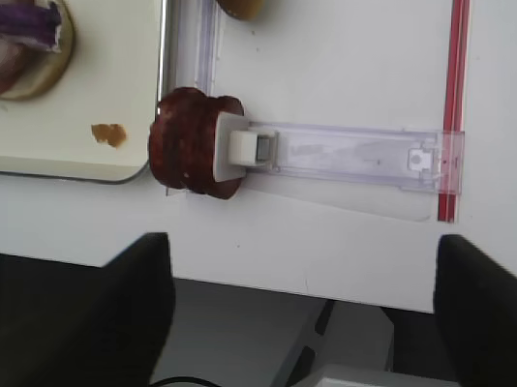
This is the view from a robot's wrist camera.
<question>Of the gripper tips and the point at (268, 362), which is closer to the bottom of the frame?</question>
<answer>The point at (268, 362)</answer>
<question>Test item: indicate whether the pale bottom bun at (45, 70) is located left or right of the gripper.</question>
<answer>Left</answer>
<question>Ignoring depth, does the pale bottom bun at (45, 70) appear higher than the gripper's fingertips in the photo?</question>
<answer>Yes</answer>
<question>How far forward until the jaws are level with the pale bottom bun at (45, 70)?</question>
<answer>223 millimetres</answer>
